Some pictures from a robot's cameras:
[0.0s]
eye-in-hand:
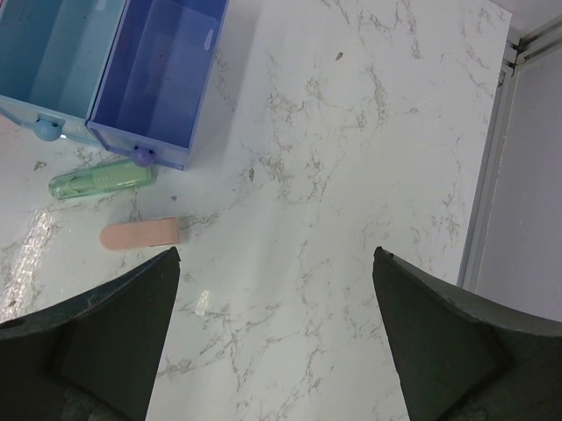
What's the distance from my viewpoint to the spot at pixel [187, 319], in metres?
0.326

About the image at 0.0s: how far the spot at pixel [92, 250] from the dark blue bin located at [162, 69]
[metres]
0.184

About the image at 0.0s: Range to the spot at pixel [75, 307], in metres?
0.086

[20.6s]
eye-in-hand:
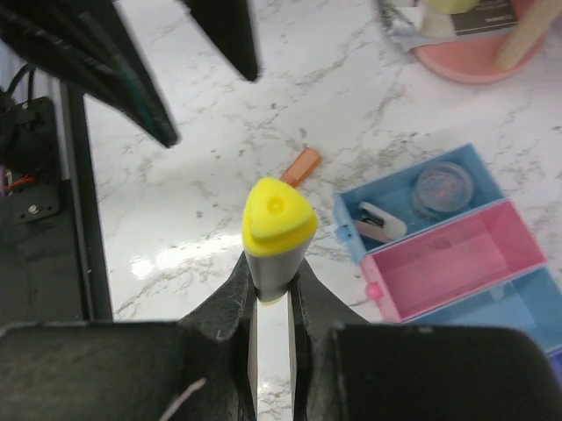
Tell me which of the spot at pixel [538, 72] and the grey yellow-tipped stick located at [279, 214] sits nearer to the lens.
grey yellow-tipped stick located at [279, 214]

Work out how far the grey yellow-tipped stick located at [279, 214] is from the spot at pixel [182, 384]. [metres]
0.045

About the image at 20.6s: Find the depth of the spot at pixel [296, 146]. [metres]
0.481

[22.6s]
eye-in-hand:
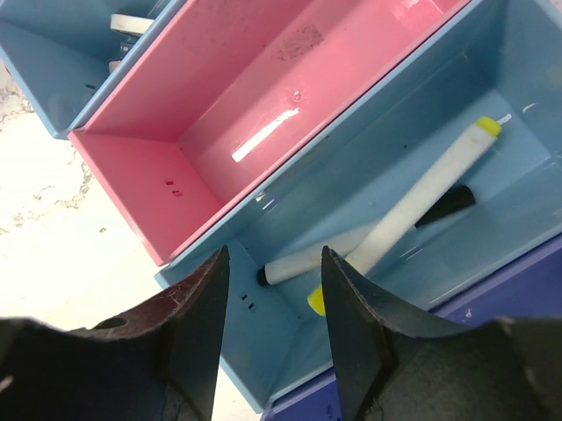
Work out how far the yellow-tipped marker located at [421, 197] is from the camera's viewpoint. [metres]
0.169

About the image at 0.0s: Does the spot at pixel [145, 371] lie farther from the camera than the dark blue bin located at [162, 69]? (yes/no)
no

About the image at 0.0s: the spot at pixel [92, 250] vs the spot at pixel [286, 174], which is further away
spot at pixel [286, 174]

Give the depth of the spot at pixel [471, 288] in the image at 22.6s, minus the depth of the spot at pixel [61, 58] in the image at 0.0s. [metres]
-0.192

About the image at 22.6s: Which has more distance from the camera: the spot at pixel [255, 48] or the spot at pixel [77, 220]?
spot at pixel [77, 220]

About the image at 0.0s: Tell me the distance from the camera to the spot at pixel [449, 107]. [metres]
0.430

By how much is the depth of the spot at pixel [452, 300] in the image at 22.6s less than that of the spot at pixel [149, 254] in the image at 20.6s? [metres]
0.340

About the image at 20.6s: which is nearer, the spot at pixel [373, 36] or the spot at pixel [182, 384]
spot at pixel [182, 384]

